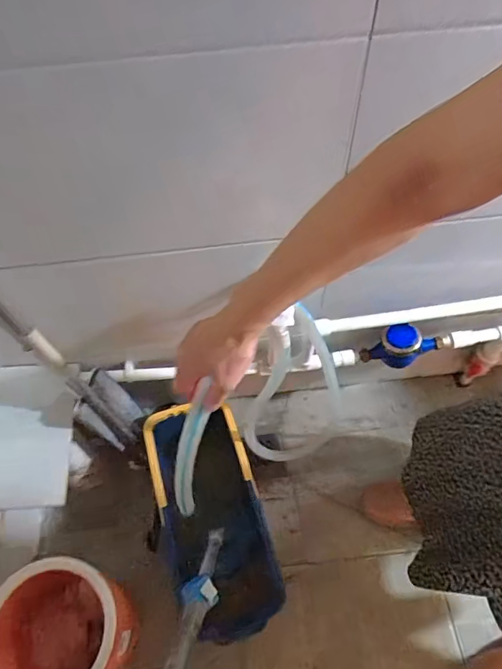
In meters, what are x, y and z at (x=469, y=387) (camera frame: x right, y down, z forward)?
(0.566, 0.138, 1.210)

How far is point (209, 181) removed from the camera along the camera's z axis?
0.65m

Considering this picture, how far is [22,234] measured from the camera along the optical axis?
686 millimetres

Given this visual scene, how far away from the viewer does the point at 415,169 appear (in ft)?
1.15

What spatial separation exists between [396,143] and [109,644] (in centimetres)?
85.1

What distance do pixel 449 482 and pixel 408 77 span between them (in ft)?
2.07

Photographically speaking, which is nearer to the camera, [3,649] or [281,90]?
[281,90]

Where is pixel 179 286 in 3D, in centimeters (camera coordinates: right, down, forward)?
(-12.6, -8.5, 82.6)

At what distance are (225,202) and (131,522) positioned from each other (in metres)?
0.76

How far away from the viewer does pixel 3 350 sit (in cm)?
94.3

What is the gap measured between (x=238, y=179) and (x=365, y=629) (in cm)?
92.2

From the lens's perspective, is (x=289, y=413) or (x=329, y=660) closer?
(x=329, y=660)

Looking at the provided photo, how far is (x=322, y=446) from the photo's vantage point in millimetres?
1135

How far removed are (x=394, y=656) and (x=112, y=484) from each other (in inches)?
27.86

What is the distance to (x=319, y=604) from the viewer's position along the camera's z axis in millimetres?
979

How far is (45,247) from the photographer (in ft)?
2.33

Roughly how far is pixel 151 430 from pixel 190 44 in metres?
0.74

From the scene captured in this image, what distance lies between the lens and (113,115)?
546 millimetres

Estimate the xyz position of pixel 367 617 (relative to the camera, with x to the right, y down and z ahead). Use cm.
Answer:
(24.5, 59.7, 96.8)

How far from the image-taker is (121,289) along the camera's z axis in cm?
81.6

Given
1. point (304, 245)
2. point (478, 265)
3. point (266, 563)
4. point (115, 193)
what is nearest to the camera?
point (304, 245)

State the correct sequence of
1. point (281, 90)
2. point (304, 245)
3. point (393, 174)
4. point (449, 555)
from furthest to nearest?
point (449, 555) → point (281, 90) → point (304, 245) → point (393, 174)

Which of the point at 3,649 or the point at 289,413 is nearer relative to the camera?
the point at 3,649
